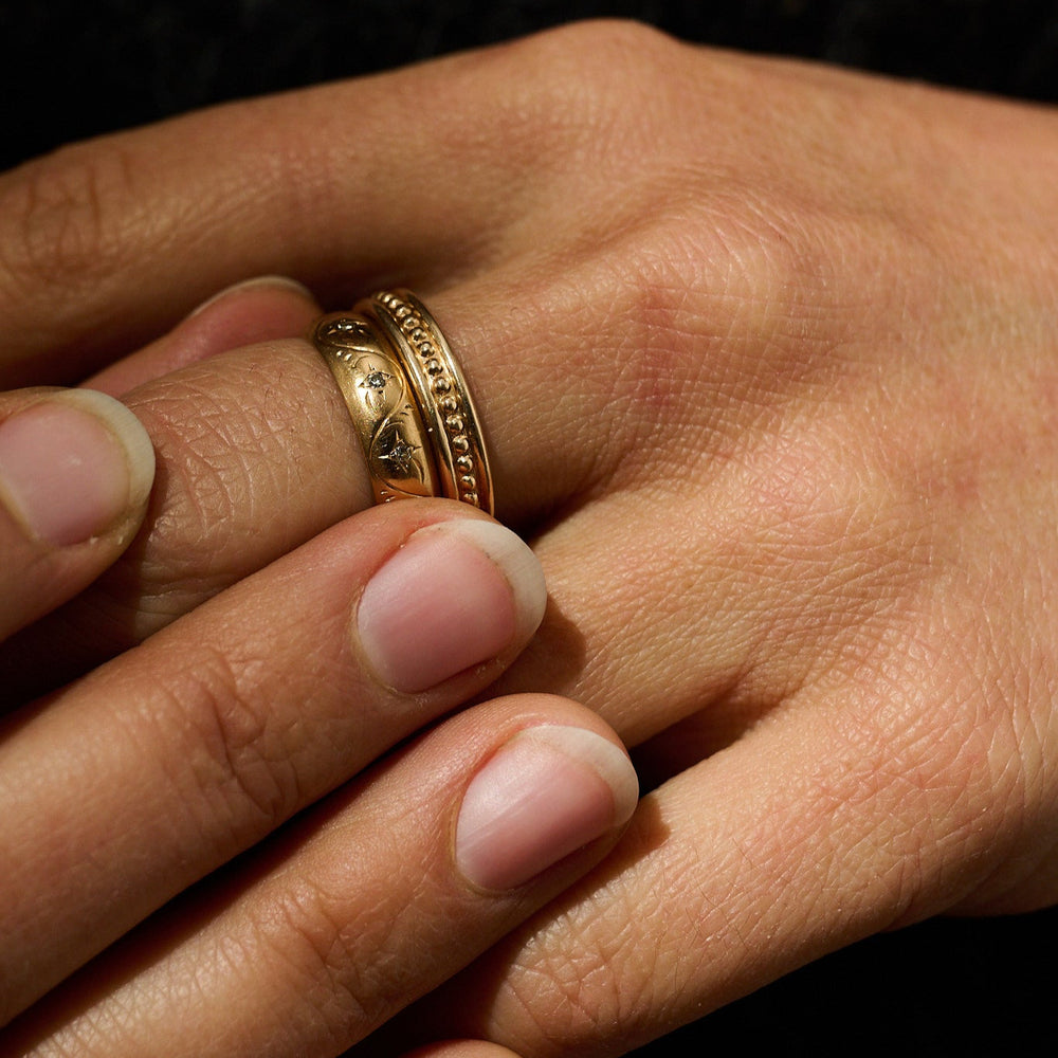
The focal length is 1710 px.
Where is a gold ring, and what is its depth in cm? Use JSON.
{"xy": [436, 395], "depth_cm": 12.6}
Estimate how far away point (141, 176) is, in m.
0.146
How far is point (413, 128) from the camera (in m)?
0.147
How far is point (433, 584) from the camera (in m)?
0.120
